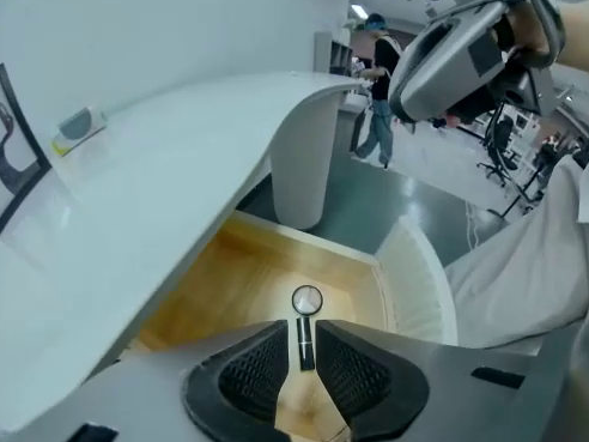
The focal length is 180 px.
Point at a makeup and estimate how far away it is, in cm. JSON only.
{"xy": [308, 302], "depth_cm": 27.2}
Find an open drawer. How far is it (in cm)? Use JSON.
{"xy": [225, 288], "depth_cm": 28.9}
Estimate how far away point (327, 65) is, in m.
1.133
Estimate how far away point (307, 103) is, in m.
0.258
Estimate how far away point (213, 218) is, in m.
0.081
